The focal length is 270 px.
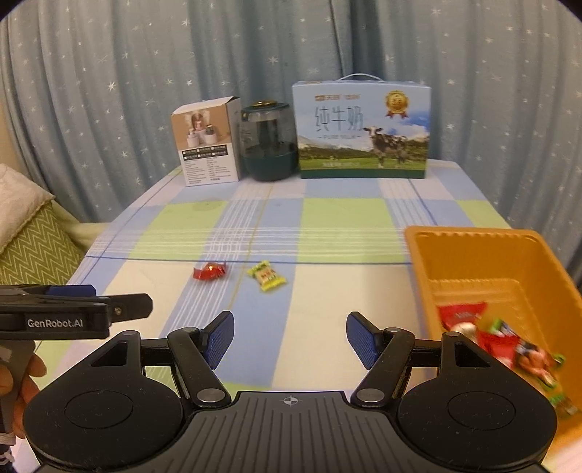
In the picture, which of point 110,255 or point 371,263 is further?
point 110,255

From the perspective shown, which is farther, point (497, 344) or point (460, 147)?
point (460, 147)

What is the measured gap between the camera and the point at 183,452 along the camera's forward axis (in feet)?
0.122

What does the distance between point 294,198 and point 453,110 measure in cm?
52.3

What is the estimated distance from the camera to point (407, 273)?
328 millimetres

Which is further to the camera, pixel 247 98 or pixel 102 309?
pixel 247 98

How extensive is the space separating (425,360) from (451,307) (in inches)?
6.76

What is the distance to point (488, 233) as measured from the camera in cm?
27.2

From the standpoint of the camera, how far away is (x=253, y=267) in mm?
367

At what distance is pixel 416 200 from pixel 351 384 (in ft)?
1.199

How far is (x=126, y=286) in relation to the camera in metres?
0.361

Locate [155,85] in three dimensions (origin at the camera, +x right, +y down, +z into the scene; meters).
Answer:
(-0.421, -0.516, 0.654)

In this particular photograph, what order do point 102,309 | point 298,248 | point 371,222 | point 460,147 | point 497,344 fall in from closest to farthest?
point 102,309
point 497,344
point 298,248
point 371,222
point 460,147

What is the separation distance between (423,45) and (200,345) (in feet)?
2.586

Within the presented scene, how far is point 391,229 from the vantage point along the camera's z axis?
0.402 m

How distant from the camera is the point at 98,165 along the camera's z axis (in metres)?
0.881

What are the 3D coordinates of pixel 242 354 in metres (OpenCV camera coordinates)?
(-0.051, 0.107, 0.266)

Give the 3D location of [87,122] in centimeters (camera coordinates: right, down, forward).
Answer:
(-80.7, -51.1, 75.9)

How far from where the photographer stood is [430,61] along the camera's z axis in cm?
51.1

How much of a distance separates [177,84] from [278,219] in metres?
0.583

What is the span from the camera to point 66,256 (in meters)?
0.832

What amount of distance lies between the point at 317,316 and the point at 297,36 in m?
0.616

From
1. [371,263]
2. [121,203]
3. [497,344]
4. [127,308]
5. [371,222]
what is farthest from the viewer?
[121,203]
